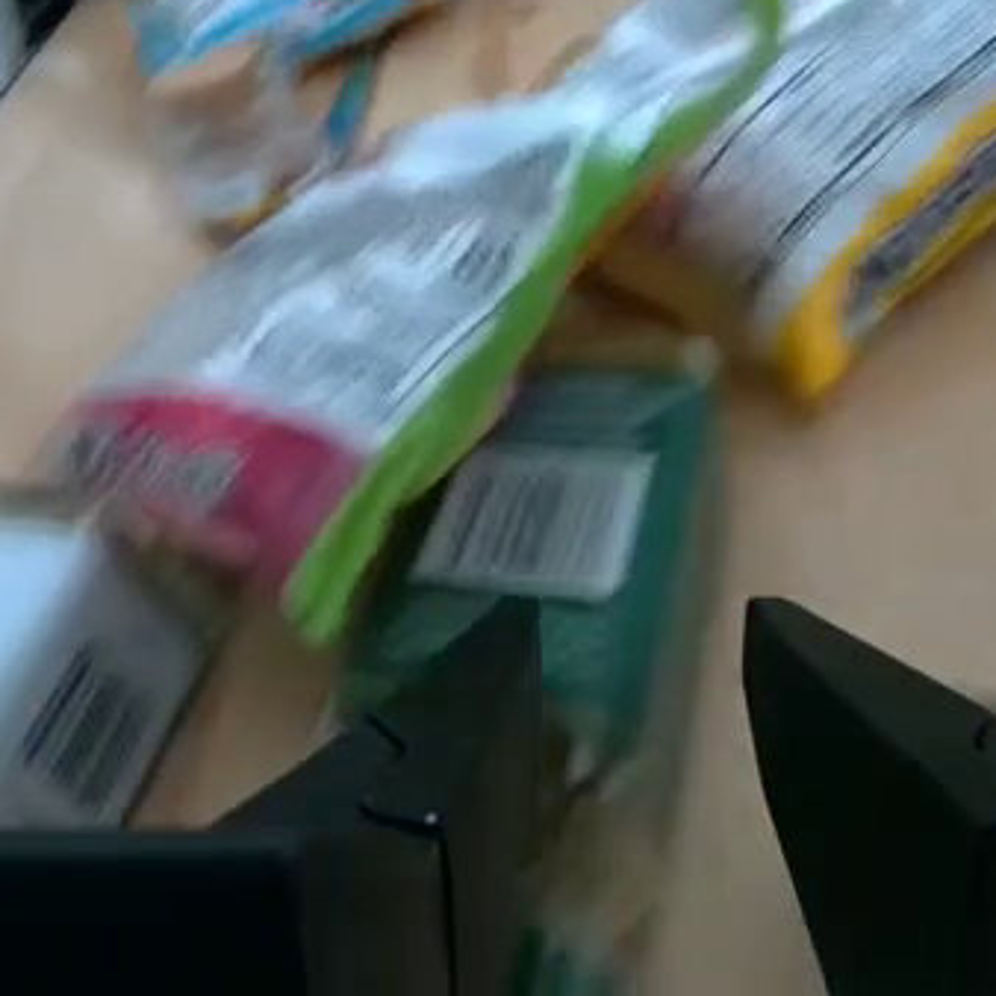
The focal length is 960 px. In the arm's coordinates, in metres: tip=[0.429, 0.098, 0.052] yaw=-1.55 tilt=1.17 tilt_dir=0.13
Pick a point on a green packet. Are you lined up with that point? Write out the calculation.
Green packet: at (558, 537)
Going straight down, the gripper lands at: (657, 688)
Error right in the image ≈ -0.012 m
Error up in the image ≈ 0.022 m
Image right, in the arm's axes = (cos(yaw), sin(yaw)) = (cos(-1.55), sin(-1.55)) = (0.021, -1.000)
Image up, in the arm's axes = (-sin(yaw), cos(yaw)) = (1.000, 0.021)
Move = error right · image right + error up · image up = -0.012 · (0.021, -1.000) + 0.022 · (1.000, 0.021) = (0.022, 0.012) m
New position = tip + move = (0.429, 0.098) + (0.022, 0.012) = (0.451, 0.110) m
Distance to move = √(0.022² + 0.012²) = 0.025 m
Lined up (within 0.02 m)? 0.025 ≥ 0.02, so no
